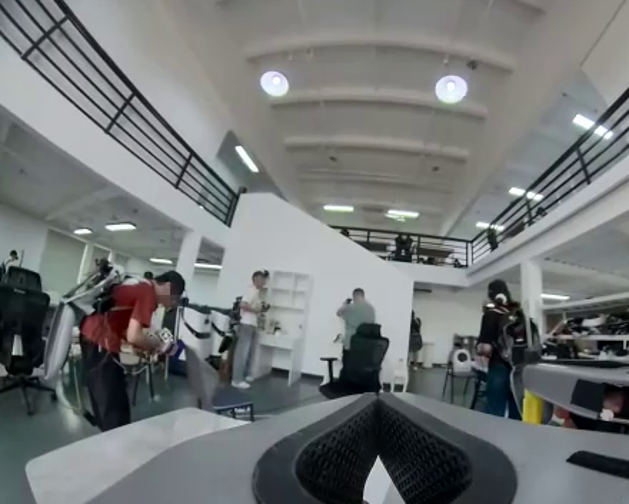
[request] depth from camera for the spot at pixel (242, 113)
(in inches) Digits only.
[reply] 186.6
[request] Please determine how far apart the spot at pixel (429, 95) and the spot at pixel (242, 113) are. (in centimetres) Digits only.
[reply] 415.9
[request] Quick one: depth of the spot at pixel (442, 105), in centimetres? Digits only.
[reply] 403.9
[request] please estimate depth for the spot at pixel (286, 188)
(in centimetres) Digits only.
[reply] 706.8
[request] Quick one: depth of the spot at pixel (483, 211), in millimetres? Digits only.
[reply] 6522
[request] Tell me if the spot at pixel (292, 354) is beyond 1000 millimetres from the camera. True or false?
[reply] true
